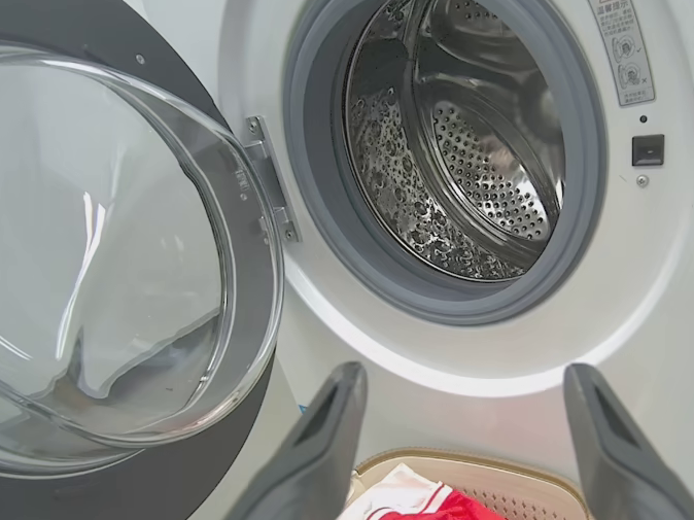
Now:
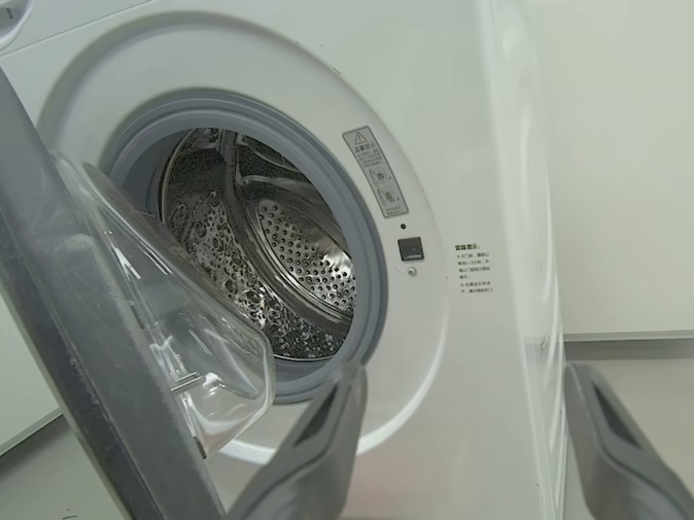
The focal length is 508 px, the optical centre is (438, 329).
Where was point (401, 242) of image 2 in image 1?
[635, 140]
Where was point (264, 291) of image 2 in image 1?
[429, 204]
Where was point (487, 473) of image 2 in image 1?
[686, 440]
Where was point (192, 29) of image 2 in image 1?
out of view
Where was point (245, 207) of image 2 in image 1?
[420, 108]
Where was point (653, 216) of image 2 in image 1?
out of view
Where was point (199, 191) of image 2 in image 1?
[378, 86]
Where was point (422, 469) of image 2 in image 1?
hidden
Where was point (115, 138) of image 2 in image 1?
[309, 3]
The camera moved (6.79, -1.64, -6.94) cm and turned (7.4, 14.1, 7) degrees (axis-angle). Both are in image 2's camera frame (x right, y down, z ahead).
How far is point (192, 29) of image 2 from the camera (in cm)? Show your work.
Match in image 1: out of view, so can't triangulate
Depth by eye ≈ 41.0 cm
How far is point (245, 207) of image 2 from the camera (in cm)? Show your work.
Match in image 1: (420, 108)
Lens distortion: small
With the camera's turn undone = (420, 108) rotated by (-7.4, -14.1, -7) degrees = (272, 186)
Disparity in x = 272 − 245 = 27 px
Pixels from centre = 272 − 438 = -166 px
Depth = (focal length × move right − pixels from centre × move ahead) / disparity = (508 × 6.79 − (-166) × (-6.94)) / 27 = (3449.32 − 1152.04) / 27 = 2297.28 / 27 = 85.1 cm
